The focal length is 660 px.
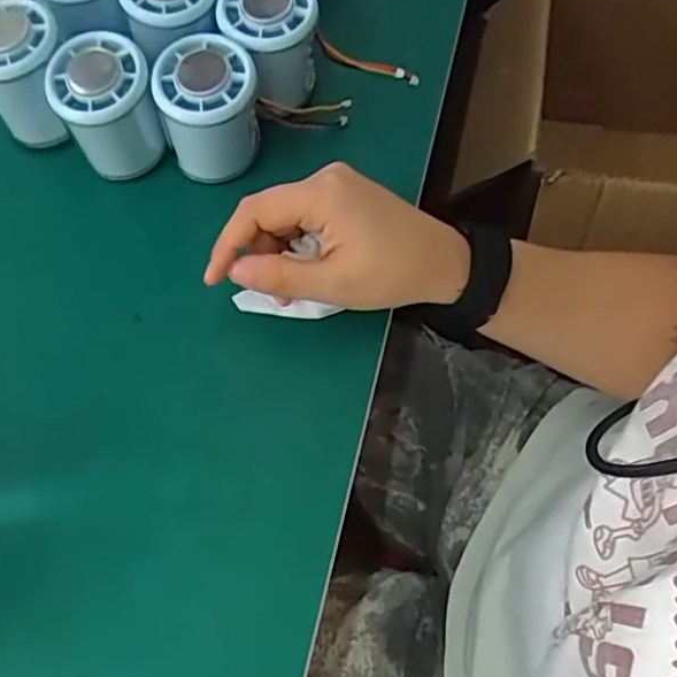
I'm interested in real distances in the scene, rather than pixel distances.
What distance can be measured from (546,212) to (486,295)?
0.634 feet

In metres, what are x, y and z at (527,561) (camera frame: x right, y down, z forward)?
(0.121, 0.145, 0.418)

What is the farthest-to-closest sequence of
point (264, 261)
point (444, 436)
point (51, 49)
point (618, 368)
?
point (444, 436)
point (618, 368)
point (51, 49)
point (264, 261)

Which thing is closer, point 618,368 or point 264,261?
point 264,261

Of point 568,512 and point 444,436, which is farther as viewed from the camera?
point 444,436

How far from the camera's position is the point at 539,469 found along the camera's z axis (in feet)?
1.554

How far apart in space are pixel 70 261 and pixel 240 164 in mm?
122

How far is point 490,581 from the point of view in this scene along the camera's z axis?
43.0 centimetres

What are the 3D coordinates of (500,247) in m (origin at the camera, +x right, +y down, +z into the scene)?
(0.085, -0.045, 0.380)

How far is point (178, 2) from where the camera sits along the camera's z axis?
0.408 m

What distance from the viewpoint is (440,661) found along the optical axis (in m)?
0.438

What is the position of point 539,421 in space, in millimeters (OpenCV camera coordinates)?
(152, 67, 517)

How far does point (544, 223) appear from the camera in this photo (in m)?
0.545

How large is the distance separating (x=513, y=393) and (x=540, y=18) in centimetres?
31.2

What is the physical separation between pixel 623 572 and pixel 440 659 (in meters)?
0.153

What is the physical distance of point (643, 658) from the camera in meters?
0.255

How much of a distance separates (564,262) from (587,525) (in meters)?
0.156

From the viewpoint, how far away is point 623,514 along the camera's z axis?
360 mm

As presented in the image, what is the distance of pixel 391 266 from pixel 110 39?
204mm

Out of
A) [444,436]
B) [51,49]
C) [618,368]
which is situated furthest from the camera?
[444,436]

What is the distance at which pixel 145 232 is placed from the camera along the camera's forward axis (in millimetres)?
425

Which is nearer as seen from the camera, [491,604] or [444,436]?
[491,604]

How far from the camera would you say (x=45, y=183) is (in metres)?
0.429
